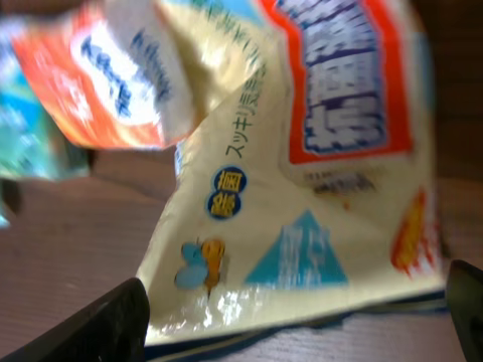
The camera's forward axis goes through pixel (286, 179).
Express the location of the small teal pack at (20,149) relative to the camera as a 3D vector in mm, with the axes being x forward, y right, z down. (154, -127, -14)
